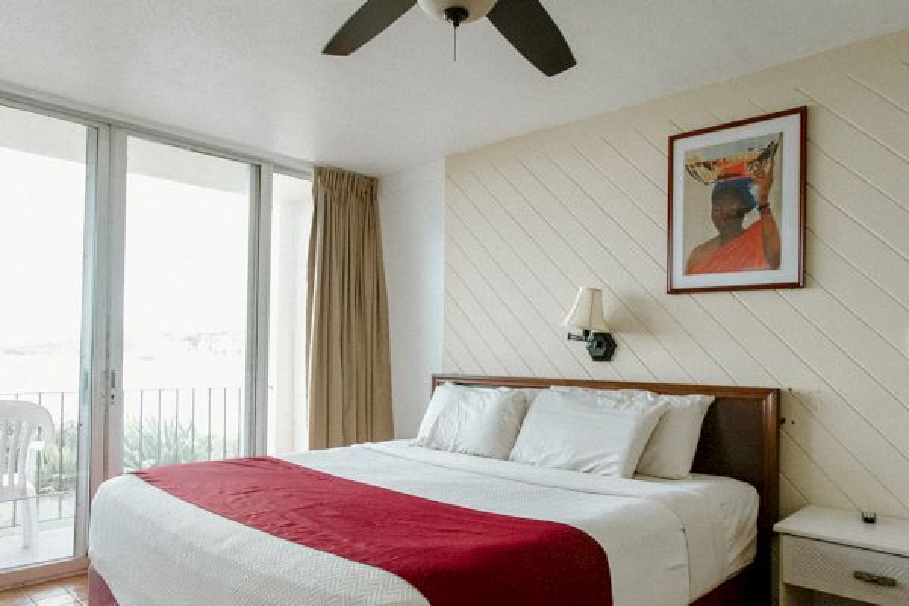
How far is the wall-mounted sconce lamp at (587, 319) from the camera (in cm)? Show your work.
Endpoints: (580, 287), (600, 361)
Real size: about 39.2 cm
Size in the image = sqrt((600 - 580)^2 + (361 - 287)^2) = 77 px
Focal length: about 650 px
Distance from the camera = focal length * real size / size in the image = 650 * 39.2 / 77 = 330.9 cm
